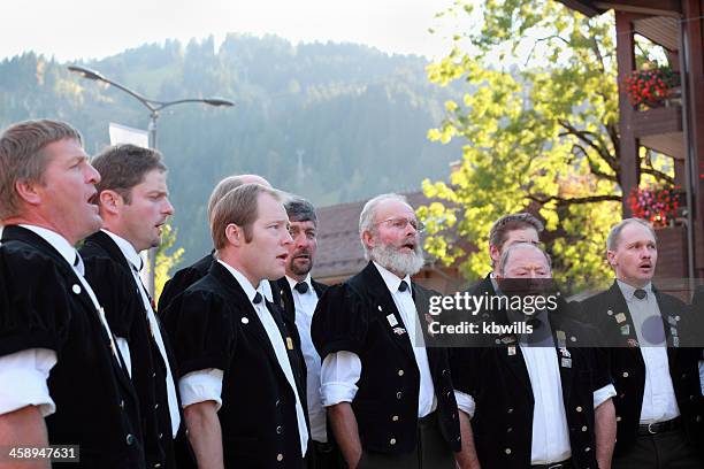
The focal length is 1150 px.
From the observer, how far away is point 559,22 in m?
29.6

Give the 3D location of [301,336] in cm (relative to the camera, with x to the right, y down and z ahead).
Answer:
(-31, 63, 709)

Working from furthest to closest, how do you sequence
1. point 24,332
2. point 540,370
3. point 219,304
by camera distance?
1. point 540,370
2. point 219,304
3. point 24,332

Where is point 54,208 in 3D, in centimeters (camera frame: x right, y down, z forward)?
(-104, -9, 401)

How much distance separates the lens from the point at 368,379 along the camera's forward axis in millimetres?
6387

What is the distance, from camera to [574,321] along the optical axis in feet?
23.4

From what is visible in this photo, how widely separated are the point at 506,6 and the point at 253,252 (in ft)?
81.6

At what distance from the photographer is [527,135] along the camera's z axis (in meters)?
29.2

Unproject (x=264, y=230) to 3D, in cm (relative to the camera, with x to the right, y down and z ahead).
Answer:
(-44, -2, 568)

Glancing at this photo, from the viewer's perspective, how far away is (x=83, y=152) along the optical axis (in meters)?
4.12

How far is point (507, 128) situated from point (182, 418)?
24811 mm

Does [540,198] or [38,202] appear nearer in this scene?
[38,202]

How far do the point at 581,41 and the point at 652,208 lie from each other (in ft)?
27.7

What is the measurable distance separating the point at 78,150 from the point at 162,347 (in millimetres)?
1096

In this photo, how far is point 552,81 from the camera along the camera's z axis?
29312mm

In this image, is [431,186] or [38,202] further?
[431,186]

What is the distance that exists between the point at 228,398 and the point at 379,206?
6.65ft

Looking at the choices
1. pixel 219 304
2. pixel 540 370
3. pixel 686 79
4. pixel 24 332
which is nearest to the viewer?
pixel 24 332

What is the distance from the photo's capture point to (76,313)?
3805 millimetres

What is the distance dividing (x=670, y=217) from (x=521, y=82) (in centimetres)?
947

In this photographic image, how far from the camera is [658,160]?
33.0m

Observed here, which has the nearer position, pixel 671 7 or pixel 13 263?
pixel 13 263

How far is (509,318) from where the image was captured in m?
6.99
